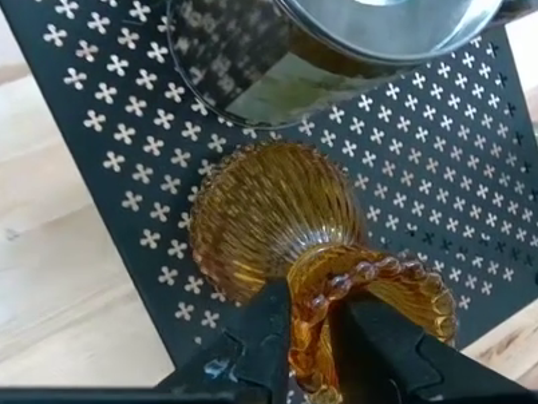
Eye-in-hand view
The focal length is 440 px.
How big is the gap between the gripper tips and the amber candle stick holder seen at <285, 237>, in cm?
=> 2.1 cm
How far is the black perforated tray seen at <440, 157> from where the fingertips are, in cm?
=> 13.1 cm
